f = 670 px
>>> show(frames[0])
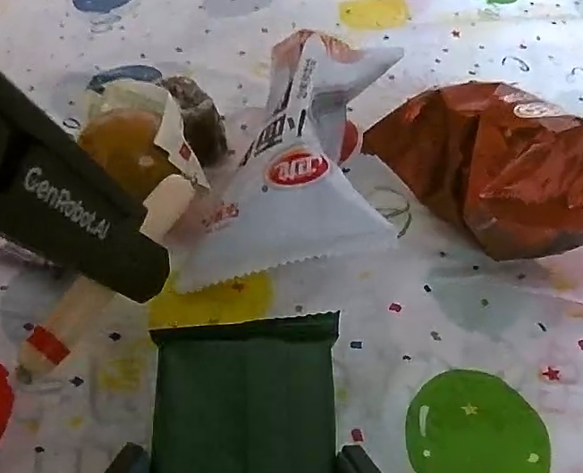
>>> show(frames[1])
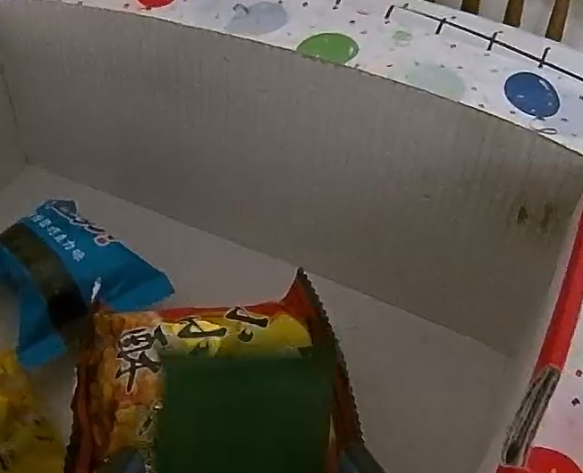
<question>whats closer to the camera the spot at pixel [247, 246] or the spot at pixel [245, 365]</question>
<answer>Of the spot at pixel [247, 246] and the spot at pixel [245, 365], nearest the camera position is the spot at pixel [245, 365].</answer>
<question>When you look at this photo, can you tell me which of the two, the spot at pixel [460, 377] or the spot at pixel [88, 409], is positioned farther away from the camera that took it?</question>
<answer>Of the spot at pixel [460, 377] and the spot at pixel [88, 409], the more distant from the viewpoint is the spot at pixel [460, 377].</answer>
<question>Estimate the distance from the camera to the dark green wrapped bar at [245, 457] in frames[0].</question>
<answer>The depth of the dark green wrapped bar at [245, 457] in frames[0] is 13.0 cm.</answer>
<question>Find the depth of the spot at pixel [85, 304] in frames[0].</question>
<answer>Relative to the camera, the spot at pixel [85, 304] in frames[0] sits at a depth of 19.0 cm.</answer>
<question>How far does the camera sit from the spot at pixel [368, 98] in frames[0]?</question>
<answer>Seen from the camera, the spot at pixel [368, 98] in frames[0] lies at a depth of 31.3 cm.</answer>
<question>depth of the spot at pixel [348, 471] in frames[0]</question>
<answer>Relative to the camera, the spot at pixel [348, 471] in frames[0] sits at a depth of 12.0 cm.</answer>
